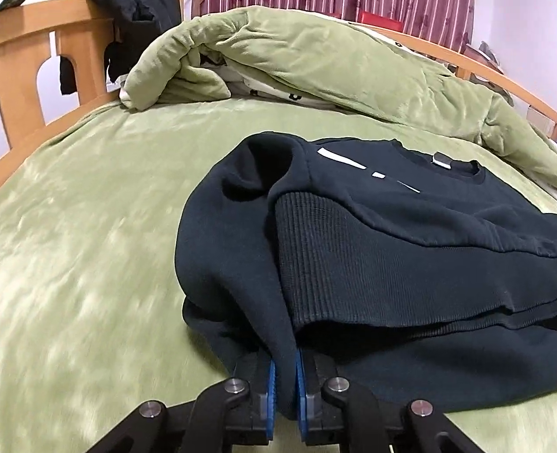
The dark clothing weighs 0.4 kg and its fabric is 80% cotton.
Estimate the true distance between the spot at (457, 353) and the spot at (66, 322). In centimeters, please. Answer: about 26.1 cm
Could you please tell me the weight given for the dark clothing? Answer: The dark clothing weighs 0.4 kg.
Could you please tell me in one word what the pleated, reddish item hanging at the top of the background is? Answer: Curtain
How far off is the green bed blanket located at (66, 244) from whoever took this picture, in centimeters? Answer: about 21.0 cm
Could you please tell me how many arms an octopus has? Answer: An octopus has eight arms.
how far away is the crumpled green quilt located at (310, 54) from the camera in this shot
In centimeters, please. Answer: about 53.4 cm
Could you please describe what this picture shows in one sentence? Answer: A black gripper is at a dark, loosely folded garment lying on a bed with light green bedding and a wooden frame.
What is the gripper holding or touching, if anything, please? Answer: A dark garment
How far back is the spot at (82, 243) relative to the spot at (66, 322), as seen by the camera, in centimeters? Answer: about 6.7 cm
